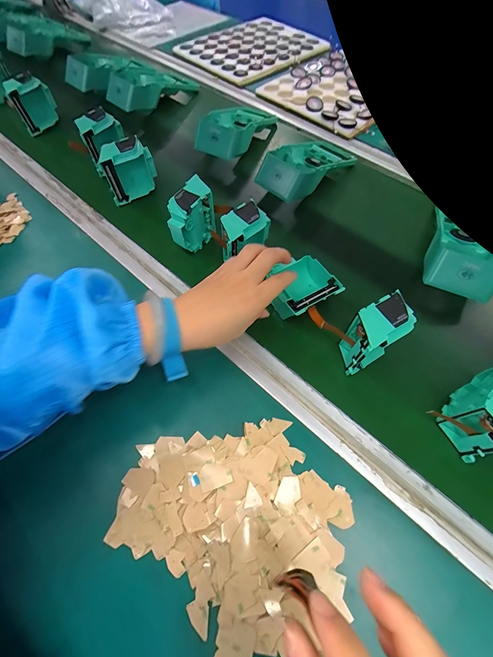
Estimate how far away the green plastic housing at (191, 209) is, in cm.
40.2
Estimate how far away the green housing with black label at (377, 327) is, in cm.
31.7
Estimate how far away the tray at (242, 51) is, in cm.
72.9
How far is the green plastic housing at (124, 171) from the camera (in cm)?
45.7
